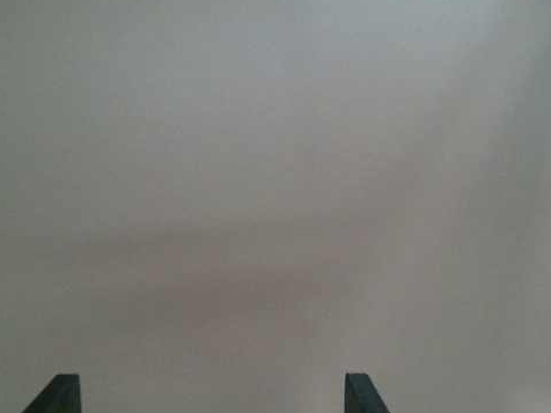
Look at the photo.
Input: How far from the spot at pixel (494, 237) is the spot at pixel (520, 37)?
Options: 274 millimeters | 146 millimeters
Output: 274 millimeters
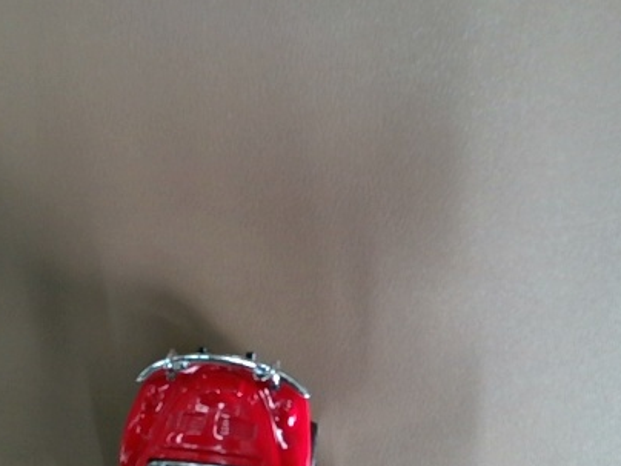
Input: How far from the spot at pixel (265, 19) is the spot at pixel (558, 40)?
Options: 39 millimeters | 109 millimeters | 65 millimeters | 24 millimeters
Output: 65 millimeters
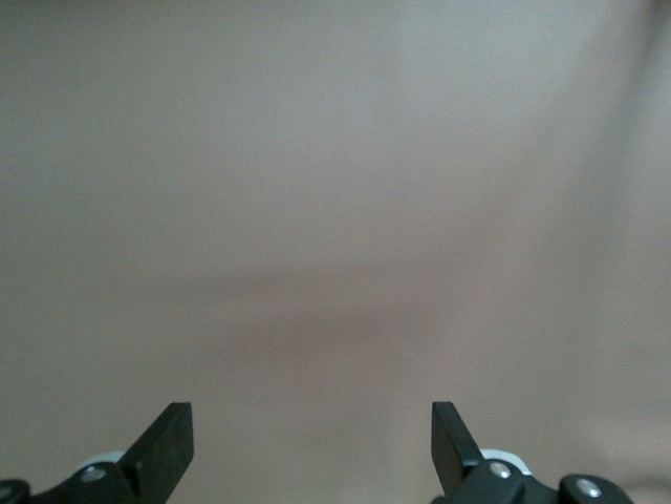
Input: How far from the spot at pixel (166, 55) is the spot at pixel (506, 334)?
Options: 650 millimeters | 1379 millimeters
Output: 650 millimeters
